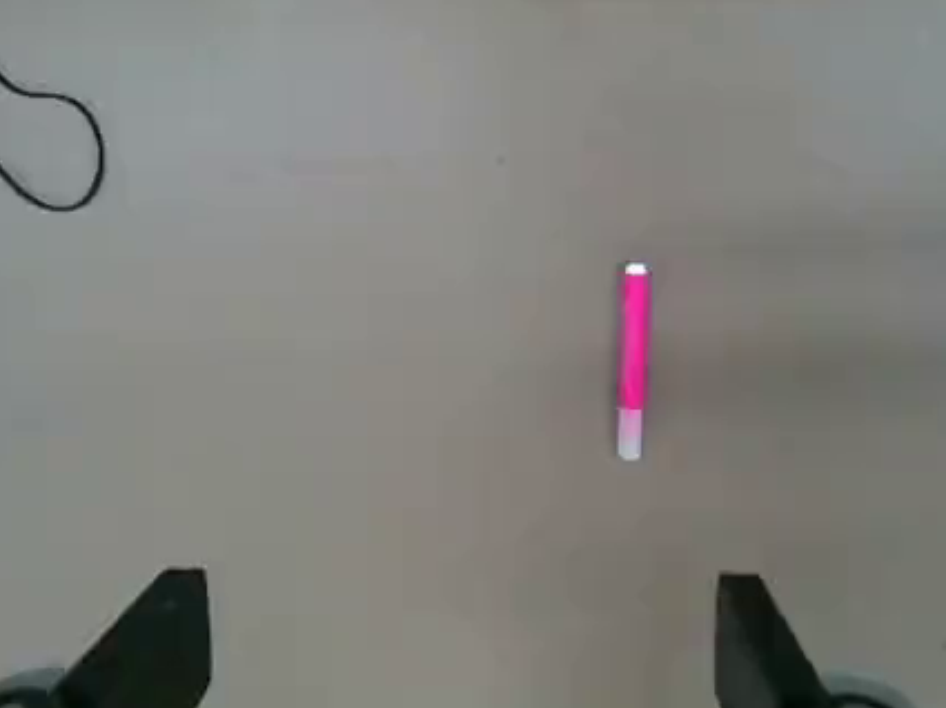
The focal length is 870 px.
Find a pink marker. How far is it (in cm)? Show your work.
Position in the image: (633, 361)
Edges: (628, 460), (637, 264)
Size in the image = √((637 - 628)² + (460 - 264)²) = 196 px
Real size ≈ 13.4 cm
Distance = focal length × real size / size in the image = 870 × 13.4 / 196 = 59.5 cm
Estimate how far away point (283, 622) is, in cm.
61.9
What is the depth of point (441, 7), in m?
0.55
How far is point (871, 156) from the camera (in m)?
0.56
